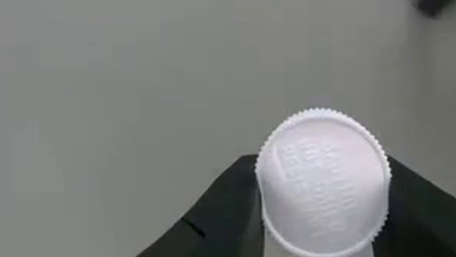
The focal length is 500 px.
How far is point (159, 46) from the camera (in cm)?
19.5
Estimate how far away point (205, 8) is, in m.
0.20
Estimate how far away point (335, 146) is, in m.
0.10
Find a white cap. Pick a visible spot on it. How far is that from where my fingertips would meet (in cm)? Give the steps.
Where the fingertips would meet: at (329, 185), depth ~ 10.9 cm
White cap: at (322, 162), depth ~ 9.4 cm
Forward = object depth - fingertip depth = 9.4 - 10.9 = -1.5 cm
Right of the fingertips ~ -0.3 cm
Down from the fingertips ~ -0.7 cm
Distance = sqrt(forward**2 + right**2 + down**2) = sqrt((-1.5)**2 + (-0.3)**2 + (-0.7)**2) = 1.7 cm
